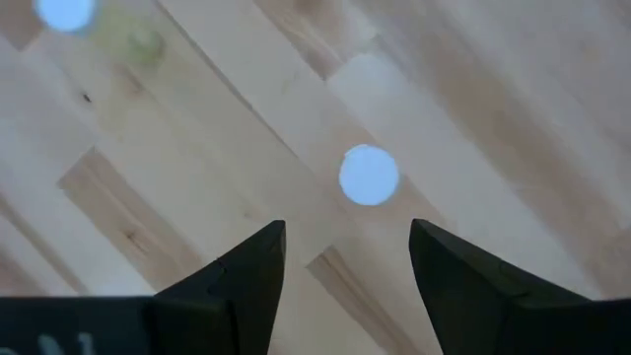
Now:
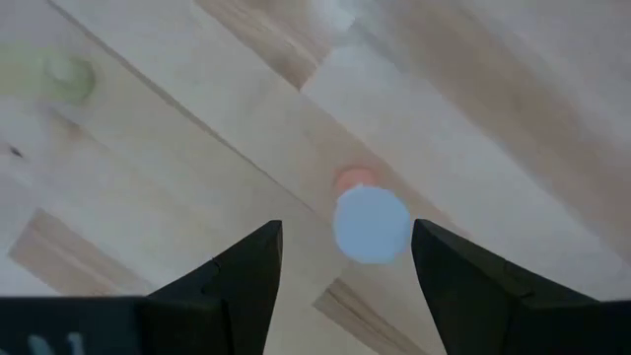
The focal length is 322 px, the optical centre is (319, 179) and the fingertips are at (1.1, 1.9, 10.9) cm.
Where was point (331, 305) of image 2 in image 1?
[325, 272]
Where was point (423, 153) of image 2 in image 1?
[418, 148]
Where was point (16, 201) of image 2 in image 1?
[76, 138]
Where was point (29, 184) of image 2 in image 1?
[89, 126]
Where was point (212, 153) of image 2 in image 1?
[246, 123]
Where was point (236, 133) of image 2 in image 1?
[268, 110]
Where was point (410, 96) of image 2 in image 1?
[413, 100]
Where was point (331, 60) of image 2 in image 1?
[354, 62]
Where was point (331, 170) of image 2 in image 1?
[340, 150]
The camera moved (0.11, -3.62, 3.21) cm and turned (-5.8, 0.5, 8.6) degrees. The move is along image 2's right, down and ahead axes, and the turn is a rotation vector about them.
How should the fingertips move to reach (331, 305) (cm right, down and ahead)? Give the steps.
In image 1: (325, 272)
Lens distortion: small
With the camera's turn undone = (325, 272) rotated by (5.8, -0.5, -8.6) degrees = (333, 236)
Shift in y = 236 - 305 = -69 px
Pixels from centre = 236 - 179 = 57 px
Depth = (focal length * move down - pixels from centre * move ahead) / shift = (322 * (-3.62) - 57 * 3.21) / (-69) = (-1165.64 - 182.97) / (-69) = -1348.61 / (-69) = 19.5 cm
Right of the camera = (x - centre x) * depth / focal length = (331 - 319) * 19.5 / 322 = 0.7 cm
Down from the camera = (y - centre y) * depth / focal length = (305 - 179) * 19.5 / 322 = 7.6 cm
Offset = (right, down, depth) - fingertips = (0.7, 7.6, 19.5) - (1.1, 1.9, 10.9) = (-0.4, 5.7, 8.6) cm
Between the fingers? no
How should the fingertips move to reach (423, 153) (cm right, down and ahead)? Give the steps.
In image 1: (418, 148)
Lens distortion: small
With the camera's turn undone = (418, 148) rotated by (5.8, -0.5, -8.6) degrees = (408, 100)
Shift in y = 100 - 153 = -53 px
Pixels from centre = 100 - 179 = -79 px
Depth = (focal length * move down - pixels from centre * move ahead) / shift = (322 * (-3.62) - (-79) * 3.21) / (-53) = (-1165.64 - (-253.59)) / (-53) = -912.05 / (-53) = 17.2 cm
Right of the camera = (x - centre x) * depth / focal length = (423 - 319) * 17.2 / 322 = 5.6 cm
Down from the camera = (y - centre y) * depth / focal length = (153 - 179) * 17.2 / 322 = -1.4 cm
Offset = (right, down, depth) - fingertips = (5.6, -1.4, 17.2) - (1.1, 1.9, 10.9) = (4.5, -3.3, 6.3) cm
Between the fingers? no
